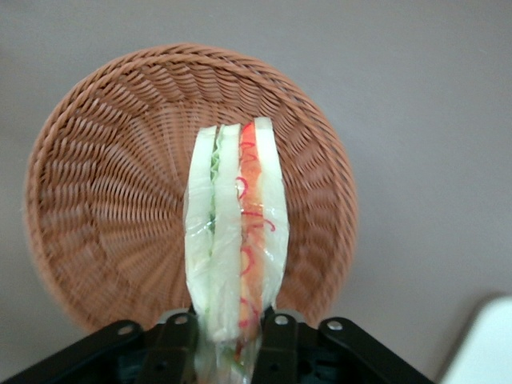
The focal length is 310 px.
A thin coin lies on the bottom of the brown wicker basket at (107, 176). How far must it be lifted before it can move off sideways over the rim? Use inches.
1.8 inches
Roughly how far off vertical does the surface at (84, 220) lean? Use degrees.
32 deg
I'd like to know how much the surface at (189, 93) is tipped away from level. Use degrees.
63 deg
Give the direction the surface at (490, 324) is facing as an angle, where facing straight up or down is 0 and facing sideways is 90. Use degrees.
3 deg
